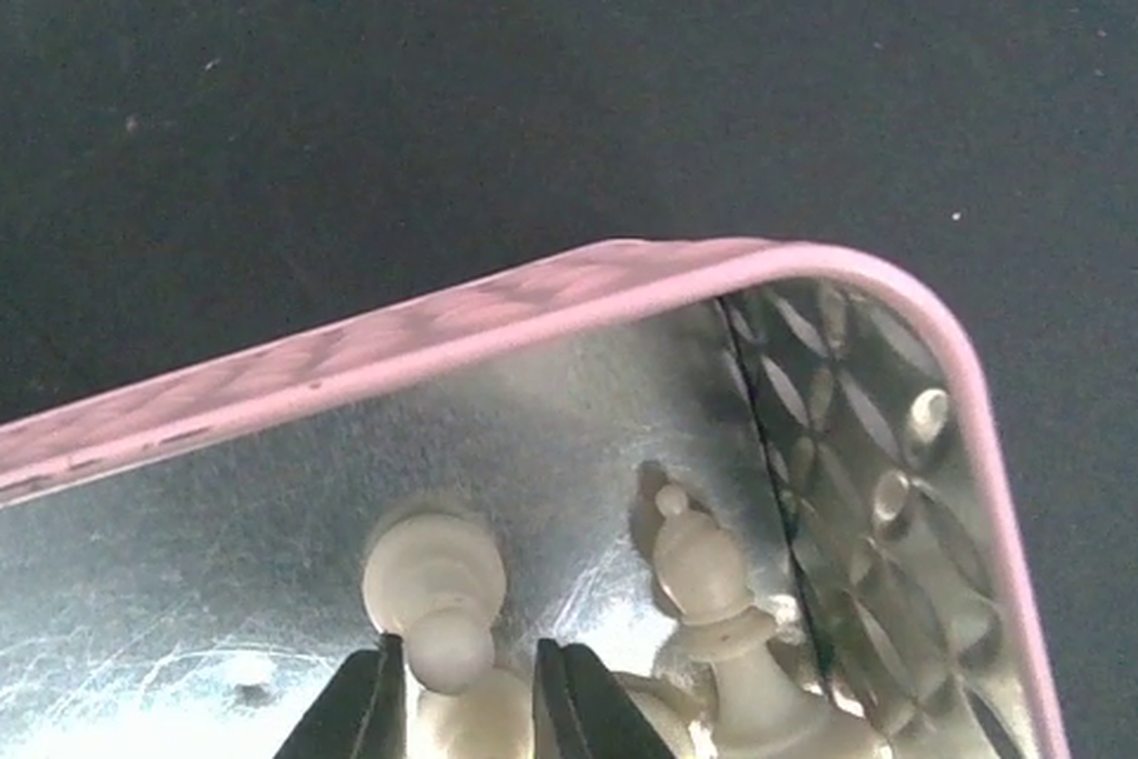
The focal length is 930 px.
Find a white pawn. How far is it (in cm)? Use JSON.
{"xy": [436, 573], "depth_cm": 10.3}
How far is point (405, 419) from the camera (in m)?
0.107
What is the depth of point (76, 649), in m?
0.107
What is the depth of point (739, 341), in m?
0.106
